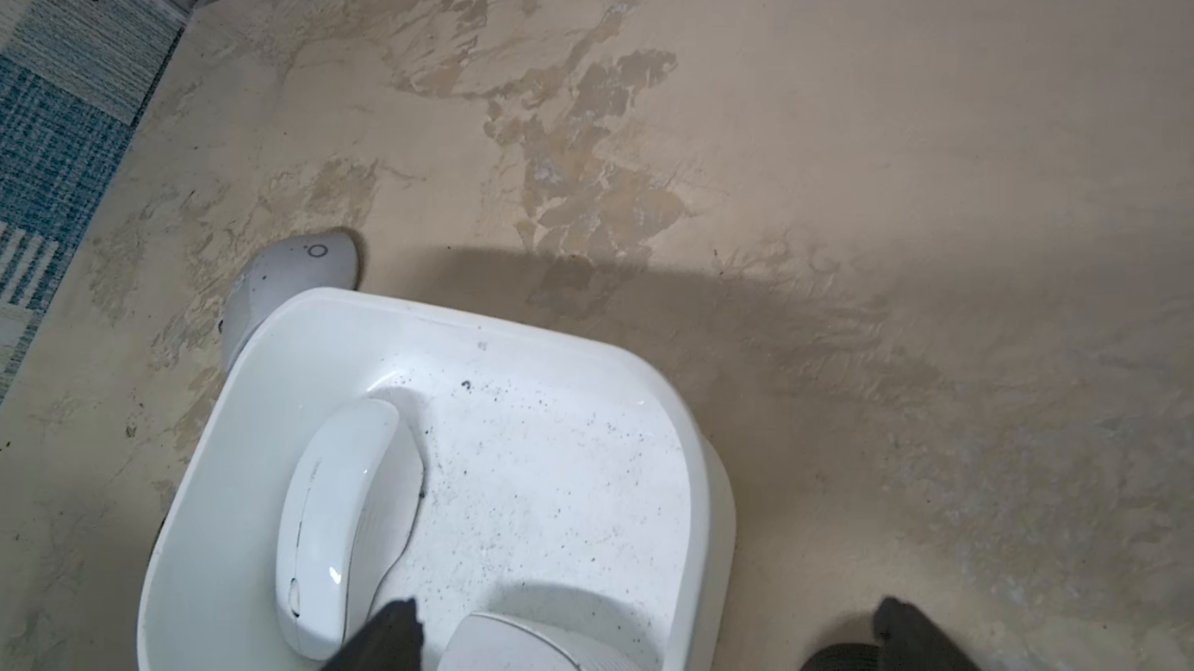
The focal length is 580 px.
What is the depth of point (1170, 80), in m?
0.20
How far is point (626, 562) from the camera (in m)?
0.23
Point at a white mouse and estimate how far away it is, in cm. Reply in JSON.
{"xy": [356, 485], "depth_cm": 26.7}
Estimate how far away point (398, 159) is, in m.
0.39
